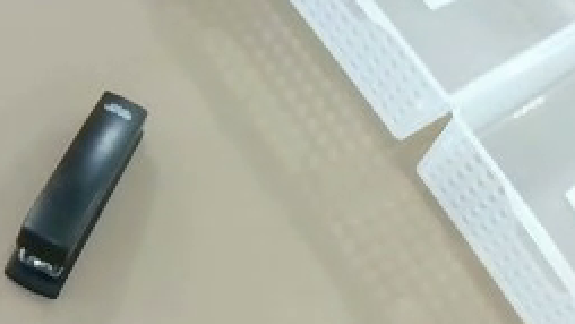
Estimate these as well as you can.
Q: How far from the camera would you say the black stapler is, in millimeters? Number only.
A: 409
Q: Ignore everything else; how wide is the black stapler, in millimeters? Number only.
A: 32
Q: I need the length of the black stapler. I need it in millimeters. Number only.
A: 116
